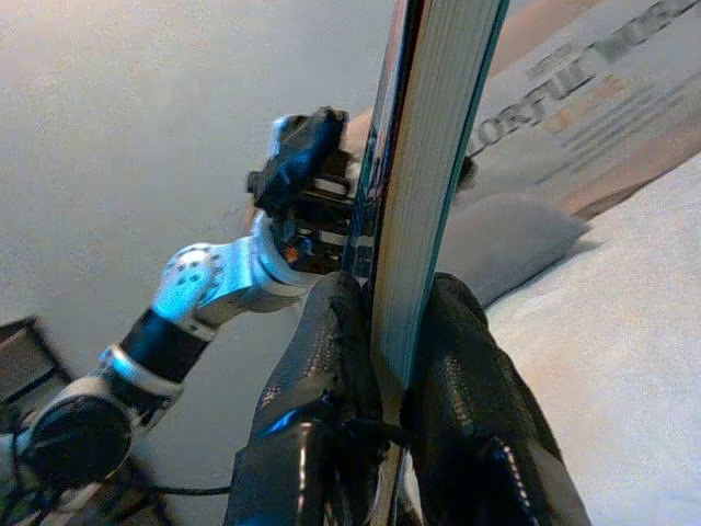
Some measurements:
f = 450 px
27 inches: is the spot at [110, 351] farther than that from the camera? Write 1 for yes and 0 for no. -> 0
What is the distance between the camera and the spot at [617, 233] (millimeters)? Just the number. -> 807
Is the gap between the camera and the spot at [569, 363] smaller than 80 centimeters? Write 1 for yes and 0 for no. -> 1
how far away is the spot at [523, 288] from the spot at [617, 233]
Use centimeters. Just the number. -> 19.6
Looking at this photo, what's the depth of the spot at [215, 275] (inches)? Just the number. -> 12.5
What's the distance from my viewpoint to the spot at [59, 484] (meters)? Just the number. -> 0.309
